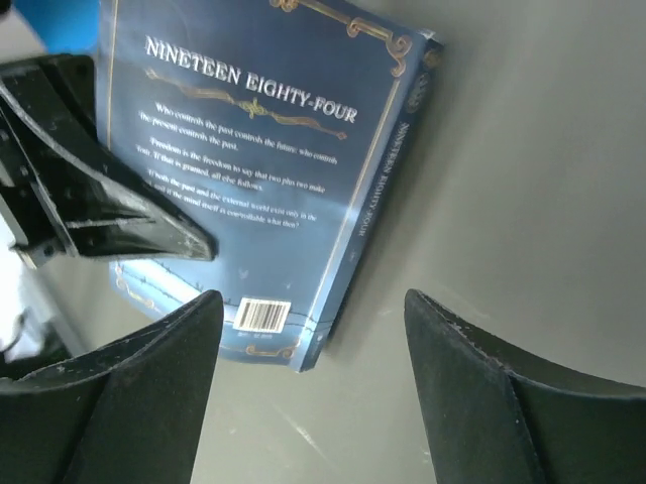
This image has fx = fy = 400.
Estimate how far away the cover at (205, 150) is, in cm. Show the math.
Real size ≈ 14.8 cm
Endpoints: (97, 112), (376, 211)
Size in the image = √((376 − 97)² + (211 − 112)²) = 296 px
Distance from the camera = focal length × real size ÷ size in the image = 400 × 14.8 ÷ 296 = 20.0 cm
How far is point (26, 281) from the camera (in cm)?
75.6
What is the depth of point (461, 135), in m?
0.217
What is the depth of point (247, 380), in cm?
33.7
